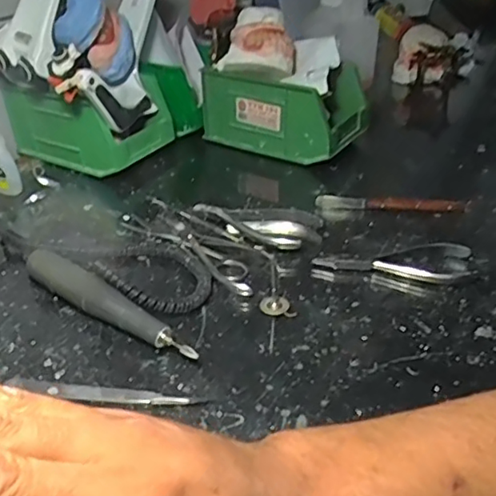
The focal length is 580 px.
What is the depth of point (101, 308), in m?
0.422
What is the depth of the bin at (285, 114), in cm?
67.6
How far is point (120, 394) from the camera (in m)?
0.378
